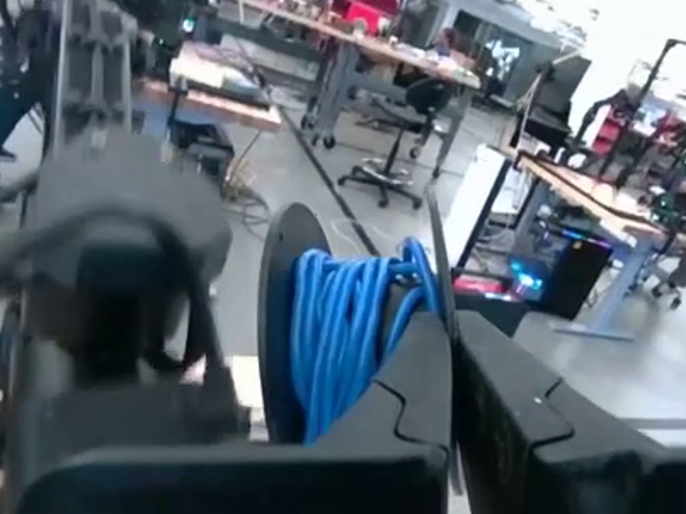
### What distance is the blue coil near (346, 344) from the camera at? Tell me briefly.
Measured from the camera, the blue coil near (346, 344) is 0.4 ft away.

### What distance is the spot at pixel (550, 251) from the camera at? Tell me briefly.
Measured from the camera, the spot at pixel (550, 251) is 11.0 ft away.

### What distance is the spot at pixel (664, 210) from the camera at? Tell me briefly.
Measured from the camera, the spot at pixel (664, 210) is 10.2 ft away.

